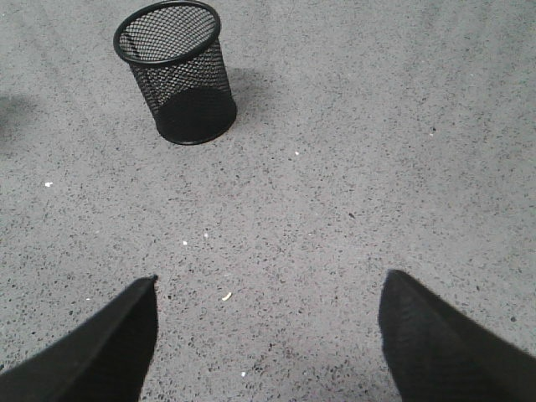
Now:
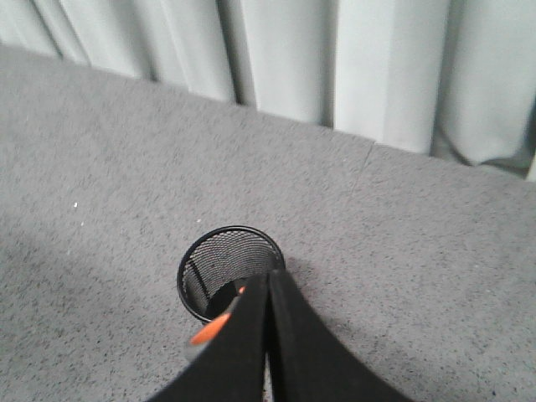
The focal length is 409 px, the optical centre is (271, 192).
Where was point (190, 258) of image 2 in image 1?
[126, 31]
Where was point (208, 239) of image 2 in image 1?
[143, 16]
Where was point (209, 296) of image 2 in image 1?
[157, 102]
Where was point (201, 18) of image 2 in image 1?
out of view
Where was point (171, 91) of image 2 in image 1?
out of view
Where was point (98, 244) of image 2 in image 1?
[40, 86]
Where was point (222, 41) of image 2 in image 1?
out of view
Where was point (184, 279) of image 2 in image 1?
[122, 47]
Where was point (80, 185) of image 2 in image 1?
[17, 47]
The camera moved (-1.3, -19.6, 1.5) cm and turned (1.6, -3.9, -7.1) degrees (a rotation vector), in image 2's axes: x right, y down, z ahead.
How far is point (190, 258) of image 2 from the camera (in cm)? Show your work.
In image 1: (126, 31)
Lens distortion: small
Corrected for the turn = (126, 31) rotated by (-1.6, 3.9, 7.1) degrees = (177, 33)
Parallax in y = 33 − 258 = -225 px
Pixels from centre = 33 − 192 = -159 px
Depth = (focal length × move down − pixels from centre × move ahead) / parallax = (409 × (-19.6) − (-159) × 1.5) / (-225) = (-8016.4 − (-238.5)) / (-225) = -7777.9 / (-225) = 34.6 cm
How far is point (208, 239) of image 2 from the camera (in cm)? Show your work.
In image 1: (143, 16)
Lens distortion: small
Corrected for the turn = (143, 16) rotated by (-1.6, 3.9, 7.1) degrees = (195, 20)
Parallax in y = 20 − 239 = -219 px
Pixels from centre = 20 − 192 = -172 px
Depth = (focal length × move down − pixels from centre × move ahead) / parallax = (409 × (-19.6) − (-172) × 1.5) / (-219) = (-8016.4 − (-258)) / (-219) = -7758.4 / (-219) = 35.4 cm
